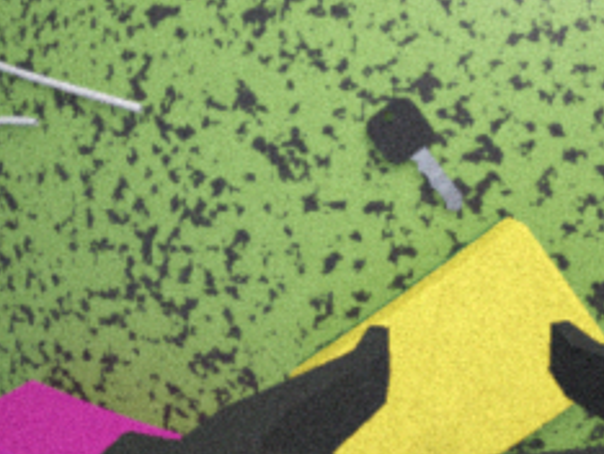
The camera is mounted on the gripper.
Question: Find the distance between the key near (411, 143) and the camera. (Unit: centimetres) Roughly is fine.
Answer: 20 cm

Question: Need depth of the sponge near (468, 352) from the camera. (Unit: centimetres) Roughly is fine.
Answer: 18 cm

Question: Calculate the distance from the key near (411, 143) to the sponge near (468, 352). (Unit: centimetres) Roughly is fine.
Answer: 8 cm

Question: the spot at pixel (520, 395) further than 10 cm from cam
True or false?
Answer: true

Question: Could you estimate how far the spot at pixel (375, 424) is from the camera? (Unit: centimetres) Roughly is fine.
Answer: 19 cm

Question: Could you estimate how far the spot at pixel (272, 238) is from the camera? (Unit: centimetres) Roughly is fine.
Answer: 22 cm

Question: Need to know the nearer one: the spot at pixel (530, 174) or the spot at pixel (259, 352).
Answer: the spot at pixel (530, 174)

